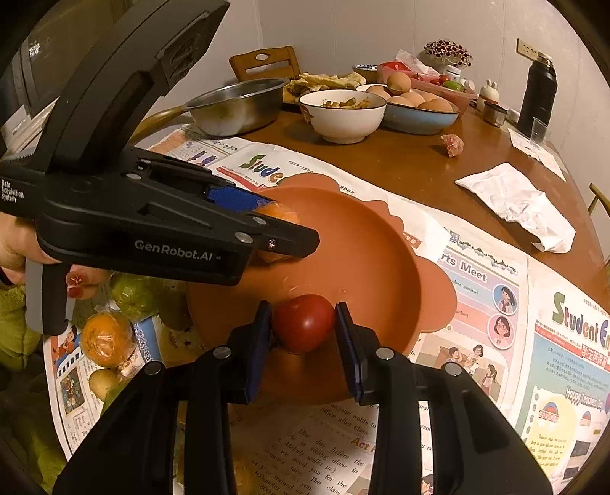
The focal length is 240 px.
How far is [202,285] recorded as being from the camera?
137mm

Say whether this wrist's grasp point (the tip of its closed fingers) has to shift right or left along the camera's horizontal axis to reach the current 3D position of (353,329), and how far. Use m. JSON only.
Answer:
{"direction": "right", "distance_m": 0.020}

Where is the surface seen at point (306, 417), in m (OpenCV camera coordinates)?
(0.002, 0.088, 0.101)

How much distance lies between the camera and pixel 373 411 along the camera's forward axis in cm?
9.9

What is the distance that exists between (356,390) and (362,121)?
267 millimetres

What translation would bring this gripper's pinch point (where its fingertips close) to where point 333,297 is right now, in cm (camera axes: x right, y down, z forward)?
(1.8, -0.8, 1.3)

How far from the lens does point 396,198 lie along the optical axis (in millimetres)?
188

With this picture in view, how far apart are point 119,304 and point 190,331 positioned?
5.6 cm

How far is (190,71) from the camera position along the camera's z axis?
0.77 metres

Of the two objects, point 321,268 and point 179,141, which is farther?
point 179,141

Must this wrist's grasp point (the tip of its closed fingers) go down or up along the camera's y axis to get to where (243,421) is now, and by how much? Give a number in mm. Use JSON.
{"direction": "down", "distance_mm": 57}

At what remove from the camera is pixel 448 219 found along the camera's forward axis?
180 millimetres

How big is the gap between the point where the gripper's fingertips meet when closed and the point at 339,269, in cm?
4.2

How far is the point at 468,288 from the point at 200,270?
0.17 m

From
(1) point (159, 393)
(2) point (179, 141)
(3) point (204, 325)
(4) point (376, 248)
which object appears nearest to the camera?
(1) point (159, 393)

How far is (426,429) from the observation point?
0.282ft

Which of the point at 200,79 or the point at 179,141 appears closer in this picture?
the point at 179,141

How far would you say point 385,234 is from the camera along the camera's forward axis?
14.7 cm

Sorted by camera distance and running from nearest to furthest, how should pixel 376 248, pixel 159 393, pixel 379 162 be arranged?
pixel 159 393 < pixel 376 248 < pixel 379 162

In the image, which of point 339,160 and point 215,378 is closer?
point 215,378

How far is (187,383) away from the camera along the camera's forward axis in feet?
0.21

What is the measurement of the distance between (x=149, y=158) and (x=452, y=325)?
0.22 metres

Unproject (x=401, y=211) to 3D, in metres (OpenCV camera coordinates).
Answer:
(0.082, -0.032, 0.179)

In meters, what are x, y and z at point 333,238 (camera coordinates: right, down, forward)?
(0.022, -0.009, 0.167)

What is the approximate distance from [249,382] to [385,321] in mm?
86

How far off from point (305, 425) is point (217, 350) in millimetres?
68

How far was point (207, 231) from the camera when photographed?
0.07 m
